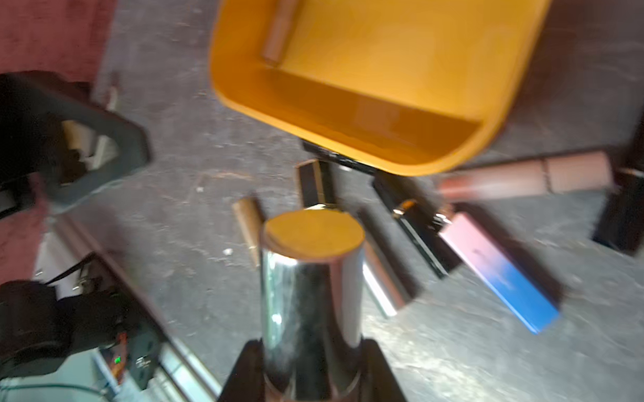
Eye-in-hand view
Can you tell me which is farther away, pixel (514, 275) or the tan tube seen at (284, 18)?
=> The tan tube seen at (284, 18)
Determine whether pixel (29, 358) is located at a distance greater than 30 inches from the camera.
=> No
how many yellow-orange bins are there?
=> just one
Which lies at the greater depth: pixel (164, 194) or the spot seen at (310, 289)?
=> Pixel (164, 194)
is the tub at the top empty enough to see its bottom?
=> yes, you can see it
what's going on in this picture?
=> a shiny silvery cylinder is up close at the gripper, above a grey surface with a yellow-orange bin and scattered lipstick-like tubes, with some robot hardware off to the left.
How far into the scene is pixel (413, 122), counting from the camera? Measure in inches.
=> 10.3 inches
